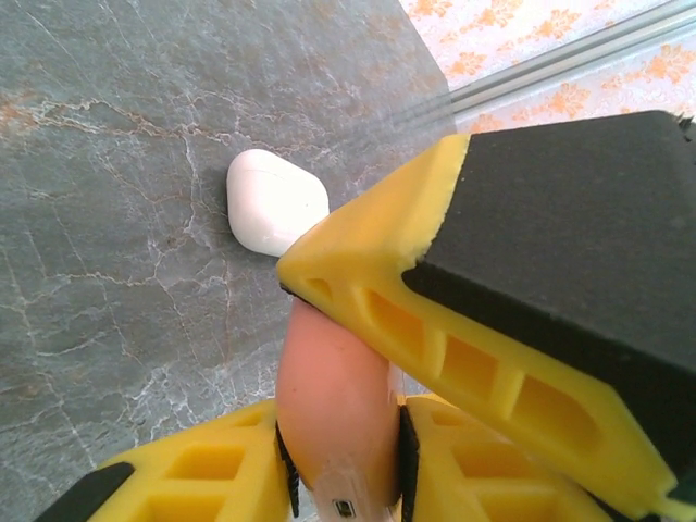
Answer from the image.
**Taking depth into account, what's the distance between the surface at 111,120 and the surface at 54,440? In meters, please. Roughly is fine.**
About 0.10 m, straight-line.

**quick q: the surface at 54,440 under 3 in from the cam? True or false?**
false

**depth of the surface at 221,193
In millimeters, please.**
Depth: 180 mm.

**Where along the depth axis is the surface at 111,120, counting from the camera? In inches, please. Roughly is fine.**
6 in.

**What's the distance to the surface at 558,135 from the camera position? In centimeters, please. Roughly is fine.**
The depth is 6 cm.

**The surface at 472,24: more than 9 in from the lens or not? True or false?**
true

